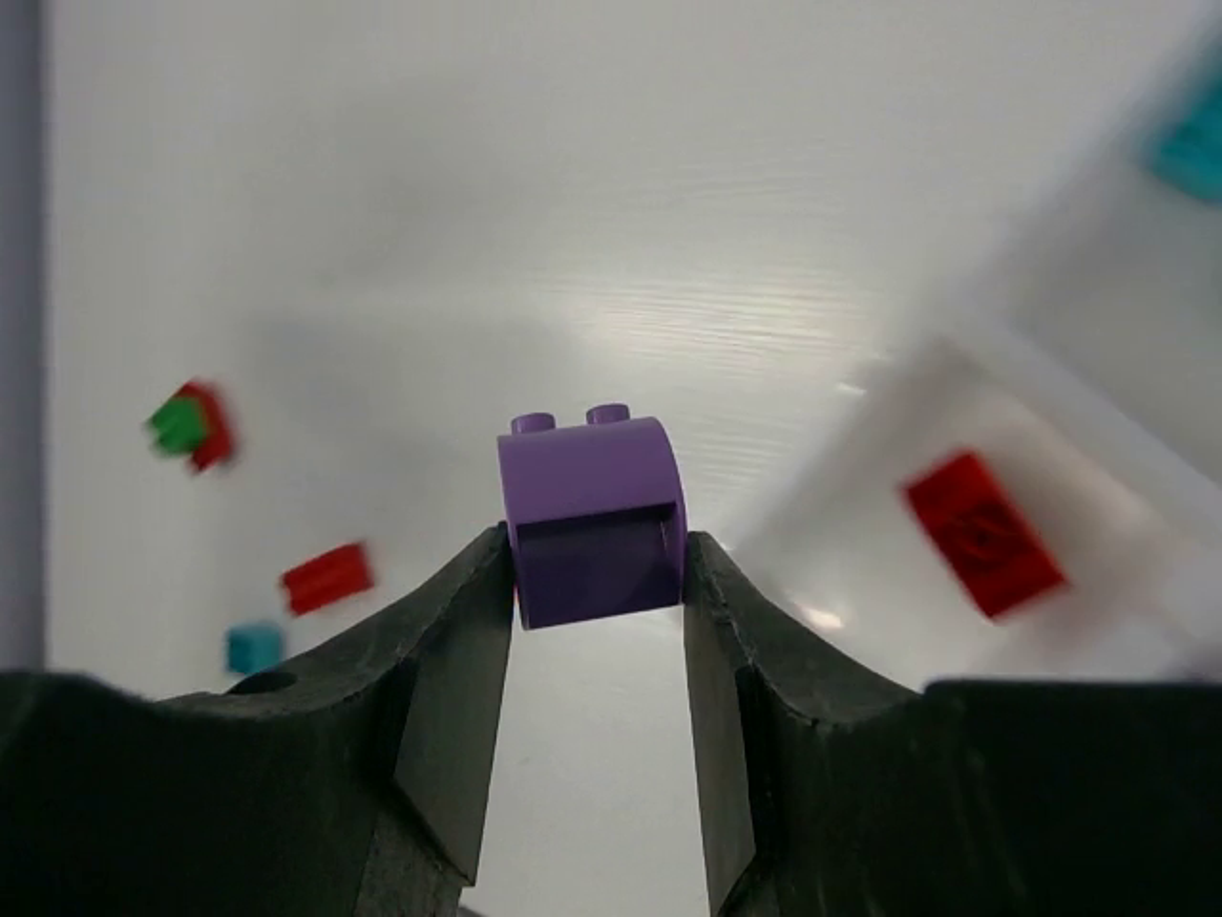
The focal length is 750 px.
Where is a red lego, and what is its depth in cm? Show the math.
Position in the image: (965, 511)
Edges: (937, 469), (1027, 599)
Apparent span = √((1027 − 937)² + (599 − 469)²) = 158 px
Actual span ≈ 5.6 cm
Distance from the camera = focal length × actual span / apparent span = 750 × 5.6 / 158 = 26.6 cm
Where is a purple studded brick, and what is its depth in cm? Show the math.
Position in the image: (596, 516)
Edges: (583, 426), (610, 615)
Apparent span = √((610 − 583)² + (615 − 426)²) = 191 px
Actual span ≈ 3.7 cm
Distance from the camera = focal length × actual span / apparent span = 750 × 3.7 / 191 = 14.5 cm
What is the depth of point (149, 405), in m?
0.593
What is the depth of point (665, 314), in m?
0.373
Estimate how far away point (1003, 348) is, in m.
0.301
